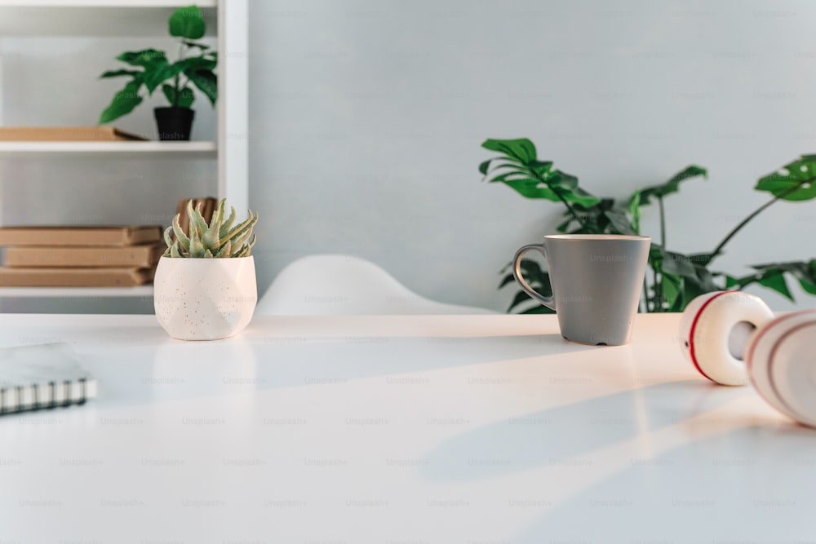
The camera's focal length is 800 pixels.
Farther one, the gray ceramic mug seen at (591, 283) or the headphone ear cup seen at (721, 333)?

gray ceramic mug

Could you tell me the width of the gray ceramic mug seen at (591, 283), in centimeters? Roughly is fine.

10

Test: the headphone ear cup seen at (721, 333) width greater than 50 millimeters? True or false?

true

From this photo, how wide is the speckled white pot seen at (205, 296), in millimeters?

94

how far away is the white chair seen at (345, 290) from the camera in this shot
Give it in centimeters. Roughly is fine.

150

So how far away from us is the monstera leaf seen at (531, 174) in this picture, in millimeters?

1419

